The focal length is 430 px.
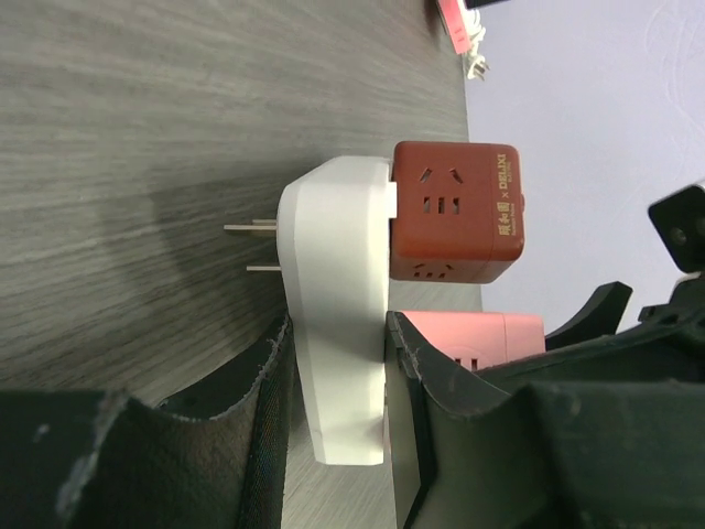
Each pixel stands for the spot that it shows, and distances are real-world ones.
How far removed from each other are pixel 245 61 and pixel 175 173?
66 mm

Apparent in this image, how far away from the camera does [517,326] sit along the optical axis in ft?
0.601

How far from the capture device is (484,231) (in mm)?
179

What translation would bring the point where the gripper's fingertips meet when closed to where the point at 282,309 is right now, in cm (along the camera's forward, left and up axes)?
(4.6, 2.9, -0.1)

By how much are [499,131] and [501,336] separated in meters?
0.536

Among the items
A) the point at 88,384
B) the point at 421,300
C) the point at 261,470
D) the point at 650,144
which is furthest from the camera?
the point at 650,144

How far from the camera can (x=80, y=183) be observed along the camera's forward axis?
0.376 feet

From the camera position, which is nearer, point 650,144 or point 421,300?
point 421,300

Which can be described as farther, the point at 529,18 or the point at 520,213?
the point at 529,18

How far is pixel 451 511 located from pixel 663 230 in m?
0.227

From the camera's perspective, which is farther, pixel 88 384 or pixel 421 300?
pixel 421 300

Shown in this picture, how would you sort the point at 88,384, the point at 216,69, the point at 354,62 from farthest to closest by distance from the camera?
the point at 354,62
the point at 216,69
the point at 88,384

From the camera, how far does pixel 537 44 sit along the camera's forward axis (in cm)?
59.7

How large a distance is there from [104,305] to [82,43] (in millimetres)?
72

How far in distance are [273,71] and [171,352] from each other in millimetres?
132

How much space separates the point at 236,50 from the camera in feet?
0.568

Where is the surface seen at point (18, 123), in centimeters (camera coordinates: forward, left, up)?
(10.2, 8.0, 3.4)

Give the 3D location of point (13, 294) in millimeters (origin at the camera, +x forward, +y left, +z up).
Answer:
(99, 79, -6)

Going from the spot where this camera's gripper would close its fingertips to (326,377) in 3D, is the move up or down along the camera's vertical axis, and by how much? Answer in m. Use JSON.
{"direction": "down", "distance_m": 0.020}

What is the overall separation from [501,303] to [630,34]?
0.404m

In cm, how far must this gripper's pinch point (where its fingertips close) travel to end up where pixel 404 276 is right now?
5.7

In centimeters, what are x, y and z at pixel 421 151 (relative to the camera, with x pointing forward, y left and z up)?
(19.0, -3.0, 5.1)

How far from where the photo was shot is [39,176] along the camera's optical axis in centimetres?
10.5

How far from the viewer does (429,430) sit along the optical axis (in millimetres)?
73

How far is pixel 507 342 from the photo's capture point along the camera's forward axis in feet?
0.593

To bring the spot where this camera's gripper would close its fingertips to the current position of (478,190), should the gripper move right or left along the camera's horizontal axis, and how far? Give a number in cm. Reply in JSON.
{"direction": "right", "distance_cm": 5.7}

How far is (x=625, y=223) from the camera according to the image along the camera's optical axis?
1.963 feet
